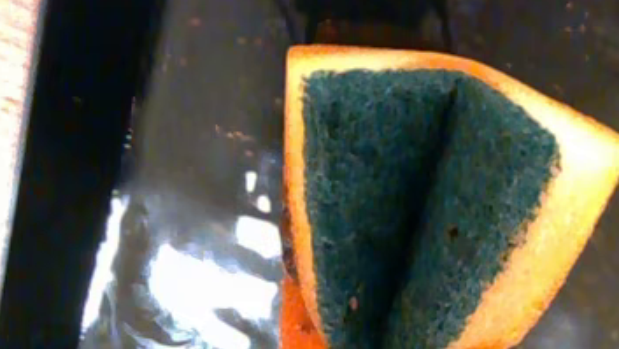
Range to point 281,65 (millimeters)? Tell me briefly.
Depth: 138 millimeters.
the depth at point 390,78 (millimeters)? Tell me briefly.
Approximately 88 millimeters.
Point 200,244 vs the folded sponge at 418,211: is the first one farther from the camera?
yep
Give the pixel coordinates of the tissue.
The camera can't see the tissue from here.
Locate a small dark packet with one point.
I'd need a view that shows the small dark packet, and this one doesn't.
